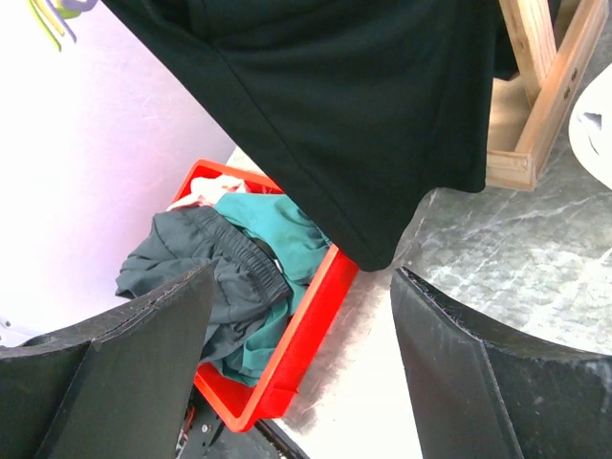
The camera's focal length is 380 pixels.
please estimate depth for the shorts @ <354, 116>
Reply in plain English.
The shorts @ <354, 116> has a depth from the camera of 325 millimeters.

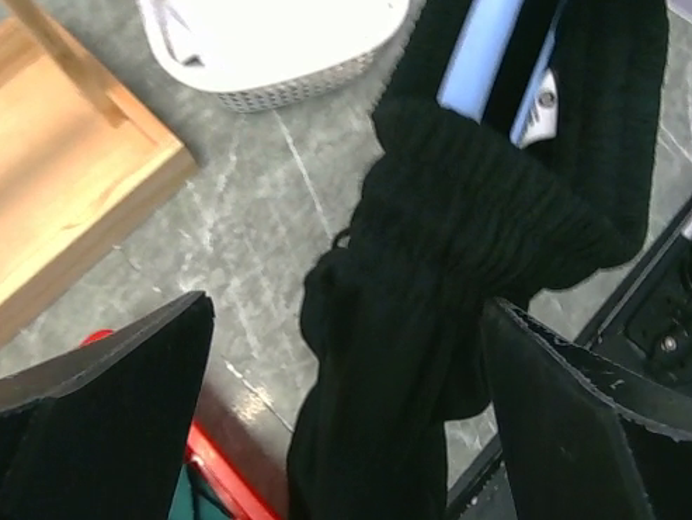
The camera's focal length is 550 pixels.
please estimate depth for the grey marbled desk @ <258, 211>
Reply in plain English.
The grey marbled desk @ <258, 211> has a depth from the camera of 537 millimeters.

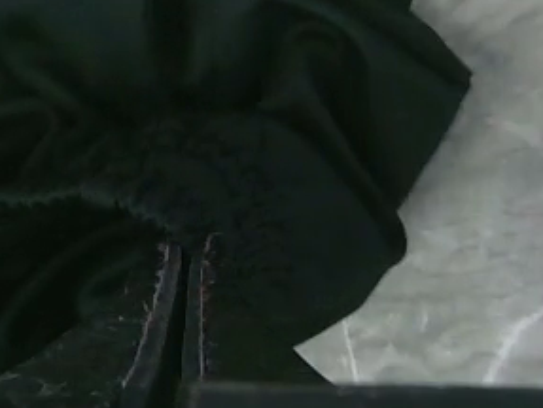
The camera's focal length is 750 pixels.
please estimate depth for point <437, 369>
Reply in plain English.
Point <437, 369> has a depth from the camera of 252 millimeters.

